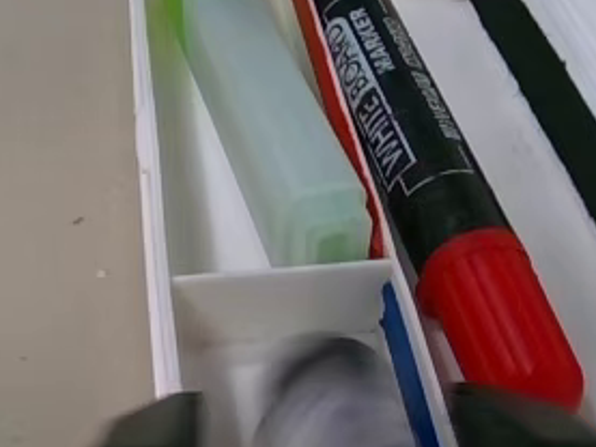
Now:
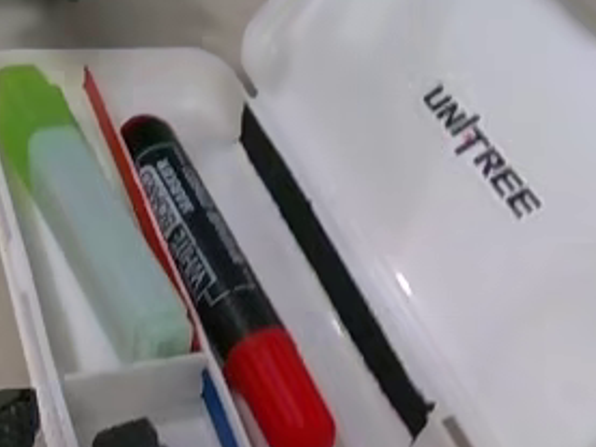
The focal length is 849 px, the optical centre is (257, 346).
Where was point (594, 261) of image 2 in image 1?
out of view
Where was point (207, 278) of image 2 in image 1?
[404, 159]
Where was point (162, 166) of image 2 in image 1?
[356, 17]
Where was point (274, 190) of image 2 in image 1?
[513, 58]
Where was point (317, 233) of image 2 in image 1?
[572, 108]
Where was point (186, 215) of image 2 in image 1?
[382, 77]
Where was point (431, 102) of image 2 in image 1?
out of view
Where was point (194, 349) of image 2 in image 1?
[374, 253]
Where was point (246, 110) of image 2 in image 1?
out of view
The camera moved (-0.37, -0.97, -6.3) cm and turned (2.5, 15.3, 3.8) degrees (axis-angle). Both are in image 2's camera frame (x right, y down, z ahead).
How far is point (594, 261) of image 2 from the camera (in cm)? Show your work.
Match in image 1: out of view, so can't triangulate
Depth ≈ 18.8 cm
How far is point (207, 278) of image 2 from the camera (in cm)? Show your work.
Match in image 1: (404, 159)
Lens distortion: small
With the camera's turn undone = (404, 159) rotated by (-2.5, -15.3, -3.8) degrees = (164, 197)
Disparity in y = 197 − 278 = -81 px
Pixels from centre = 197 − 346 = -149 px
Depth = (focal length × move down − pixels from centre × move ahead) / disparity = (849 × (-0.97) − (-149) × (-6.3)) / (-81) = (-823.53 − 938.7) / (-81) = -1762.23 / (-81) = 21.8 cm
